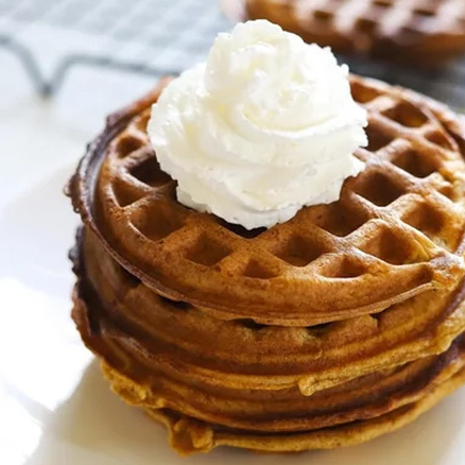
(1) Say the depth of the whipped cream dollop at x=259, y=126.
Solution: Estimated at 0.346 meters.
(2) Let me check the distance from the golden brown waffle at x=314, y=246 to the whipped cream dollop at x=259, y=126.
Solution: ~0.031 meters
(3) Estimate the camera's range to the spot at x=350, y=367.
Solution: Roughly 0.345 meters.
(4) How much distance separates the camera from the golden brown waffle at x=314, y=246?
Solution: 0.352 meters, roughly.
(5) Give the depth of the spot at x=442, y=333 relative to the camera.
Solution: 0.353 meters from the camera.
(6) Are the camera and the pumpkin colored waffle at x=291, y=287 separated by more than 0.7 meters?
Solution: No
(7) Tell me the distance from the viewpoint to the spot at x=442, y=260.
Solution: 0.344 meters.
